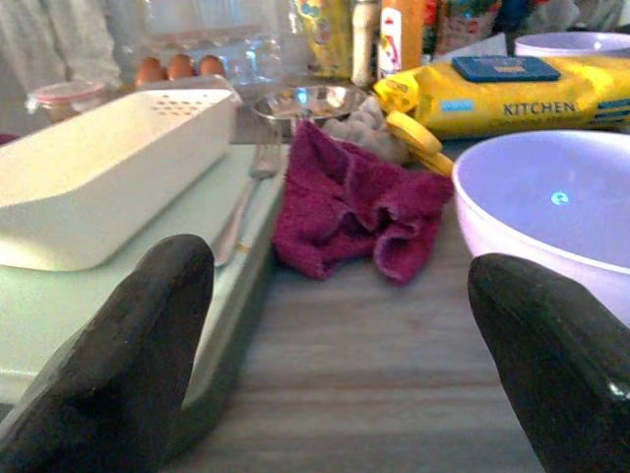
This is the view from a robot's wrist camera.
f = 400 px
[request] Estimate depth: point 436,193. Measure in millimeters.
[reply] 242 millimeters
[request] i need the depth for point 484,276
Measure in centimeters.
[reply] 9.2 centimeters
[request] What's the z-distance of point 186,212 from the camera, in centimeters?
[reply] 25.3 centimeters
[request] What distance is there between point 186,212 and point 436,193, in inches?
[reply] 6.1 inches
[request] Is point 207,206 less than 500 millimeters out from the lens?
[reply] yes
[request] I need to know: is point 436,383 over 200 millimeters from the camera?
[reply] no
